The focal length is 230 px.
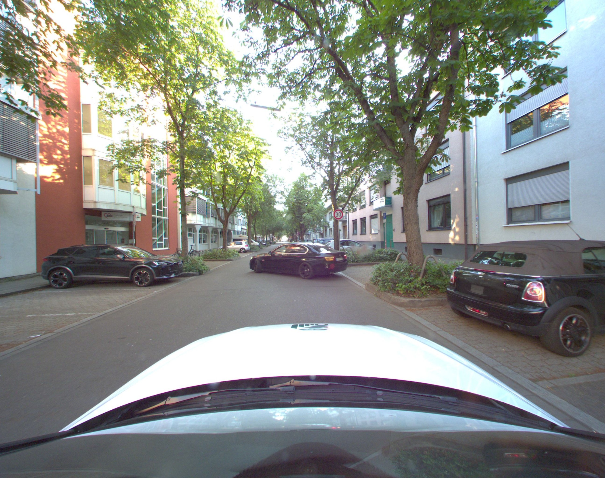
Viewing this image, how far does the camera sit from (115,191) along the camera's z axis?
1325 cm

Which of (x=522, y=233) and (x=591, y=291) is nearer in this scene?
(x=591, y=291)

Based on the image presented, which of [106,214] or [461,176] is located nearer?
[461,176]

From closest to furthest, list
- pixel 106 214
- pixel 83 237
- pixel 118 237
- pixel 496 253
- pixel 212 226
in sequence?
pixel 496 253
pixel 83 237
pixel 106 214
pixel 118 237
pixel 212 226

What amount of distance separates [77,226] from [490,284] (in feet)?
56.7

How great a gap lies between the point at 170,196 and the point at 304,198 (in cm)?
1917

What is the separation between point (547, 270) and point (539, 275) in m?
0.13

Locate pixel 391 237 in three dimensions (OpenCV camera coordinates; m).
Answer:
(7.47, -0.02, 19.93)

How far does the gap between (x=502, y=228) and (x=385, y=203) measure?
10.0 meters

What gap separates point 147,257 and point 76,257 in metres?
2.16

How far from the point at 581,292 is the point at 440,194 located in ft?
37.9

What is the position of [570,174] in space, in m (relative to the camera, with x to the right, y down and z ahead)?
(8.36, -1.96, 7.19)

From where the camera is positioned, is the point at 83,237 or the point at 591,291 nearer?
the point at 591,291

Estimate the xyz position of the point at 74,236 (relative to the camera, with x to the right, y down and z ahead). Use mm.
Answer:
(-12135, -78, 11820)

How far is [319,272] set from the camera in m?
8.63

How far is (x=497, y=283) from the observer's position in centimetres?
344

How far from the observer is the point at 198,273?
10.7 meters

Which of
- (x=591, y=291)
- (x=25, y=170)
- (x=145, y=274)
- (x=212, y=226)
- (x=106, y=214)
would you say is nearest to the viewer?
(x=591, y=291)

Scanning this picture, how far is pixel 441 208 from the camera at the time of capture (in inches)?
550

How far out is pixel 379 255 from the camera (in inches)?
520

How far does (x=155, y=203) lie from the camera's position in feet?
64.3

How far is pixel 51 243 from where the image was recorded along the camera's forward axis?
34.9 ft

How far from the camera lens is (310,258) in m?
8.75
